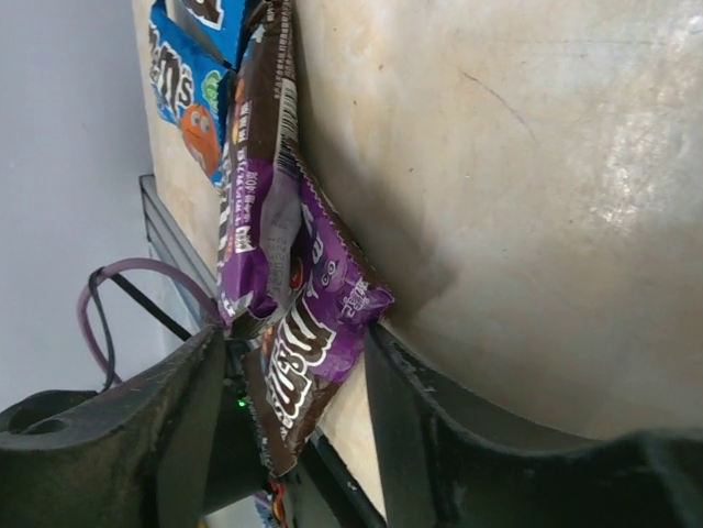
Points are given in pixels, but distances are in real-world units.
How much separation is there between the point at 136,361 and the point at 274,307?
507mm

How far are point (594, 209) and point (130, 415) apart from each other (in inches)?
3.45

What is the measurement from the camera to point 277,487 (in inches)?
10.71

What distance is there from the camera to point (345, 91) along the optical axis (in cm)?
14.4

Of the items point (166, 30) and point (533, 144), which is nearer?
point (533, 144)

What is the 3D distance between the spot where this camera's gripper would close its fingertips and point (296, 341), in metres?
0.02

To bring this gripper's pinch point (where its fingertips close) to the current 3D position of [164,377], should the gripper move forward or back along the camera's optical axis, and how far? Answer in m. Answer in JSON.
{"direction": "back", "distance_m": 0.055}

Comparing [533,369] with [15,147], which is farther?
[15,147]

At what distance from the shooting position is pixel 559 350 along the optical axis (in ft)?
0.34

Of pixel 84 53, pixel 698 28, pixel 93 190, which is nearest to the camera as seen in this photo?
pixel 698 28

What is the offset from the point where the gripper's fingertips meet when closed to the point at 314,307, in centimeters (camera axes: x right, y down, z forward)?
(0.6, -0.8, 0.3)

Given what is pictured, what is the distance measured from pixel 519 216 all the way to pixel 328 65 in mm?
80

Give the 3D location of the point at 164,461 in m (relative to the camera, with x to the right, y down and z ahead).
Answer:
(-0.031, 0.032, 0.075)

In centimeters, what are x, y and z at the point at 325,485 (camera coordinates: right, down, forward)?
(-1.2, 10.2, 21.7)

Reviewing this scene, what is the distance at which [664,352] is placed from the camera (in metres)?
0.09

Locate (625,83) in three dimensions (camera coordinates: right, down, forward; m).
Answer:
(0.044, -0.029, 0.080)

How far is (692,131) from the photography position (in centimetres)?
7.4

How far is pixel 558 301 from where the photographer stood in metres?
0.10

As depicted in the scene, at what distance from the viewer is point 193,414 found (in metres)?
0.10

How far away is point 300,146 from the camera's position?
0.18 meters

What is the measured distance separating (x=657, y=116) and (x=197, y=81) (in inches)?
6.66

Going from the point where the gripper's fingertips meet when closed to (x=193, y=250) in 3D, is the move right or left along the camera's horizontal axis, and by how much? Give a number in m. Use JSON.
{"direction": "left", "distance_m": 0.103}

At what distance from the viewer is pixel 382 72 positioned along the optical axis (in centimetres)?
12.8

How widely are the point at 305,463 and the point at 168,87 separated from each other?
194mm

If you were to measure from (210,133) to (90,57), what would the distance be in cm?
28.1

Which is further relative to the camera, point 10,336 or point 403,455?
point 10,336

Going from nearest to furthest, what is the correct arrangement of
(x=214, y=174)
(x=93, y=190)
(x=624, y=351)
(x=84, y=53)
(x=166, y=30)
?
(x=624, y=351) < (x=214, y=174) < (x=166, y=30) < (x=84, y=53) < (x=93, y=190)
